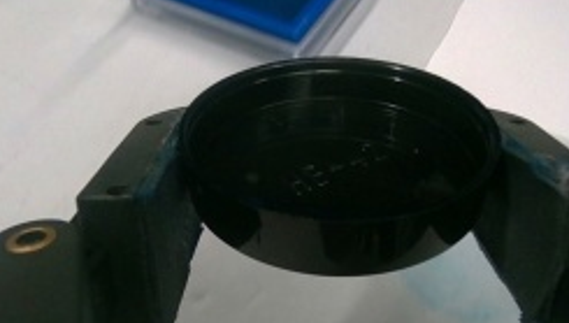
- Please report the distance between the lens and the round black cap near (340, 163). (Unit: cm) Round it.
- 9 cm
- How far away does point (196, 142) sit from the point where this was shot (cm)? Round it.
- 9 cm
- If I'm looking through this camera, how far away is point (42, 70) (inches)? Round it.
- 8 in
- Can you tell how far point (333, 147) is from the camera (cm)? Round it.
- 10 cm
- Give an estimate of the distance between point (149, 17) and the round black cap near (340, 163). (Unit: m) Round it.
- 0.16 m
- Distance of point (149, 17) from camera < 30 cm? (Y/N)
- Y
